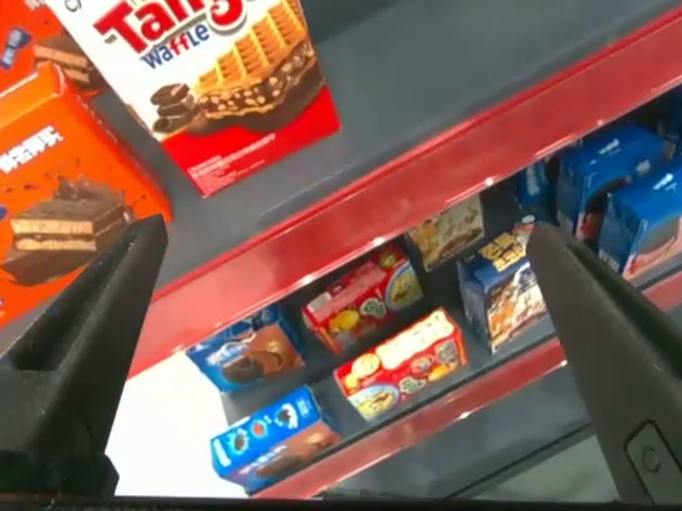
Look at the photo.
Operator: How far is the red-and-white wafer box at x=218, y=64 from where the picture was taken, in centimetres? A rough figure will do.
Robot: 23 centimetres.
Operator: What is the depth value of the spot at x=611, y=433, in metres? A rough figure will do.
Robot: 0.09 metres.
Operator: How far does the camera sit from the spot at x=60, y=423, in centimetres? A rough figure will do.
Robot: 7 centimetres.
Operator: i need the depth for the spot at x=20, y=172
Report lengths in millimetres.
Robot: 219 millimetres.
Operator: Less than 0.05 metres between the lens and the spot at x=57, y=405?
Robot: No.
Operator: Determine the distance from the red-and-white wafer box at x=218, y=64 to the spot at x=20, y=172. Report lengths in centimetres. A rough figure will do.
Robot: 11 centimetres.
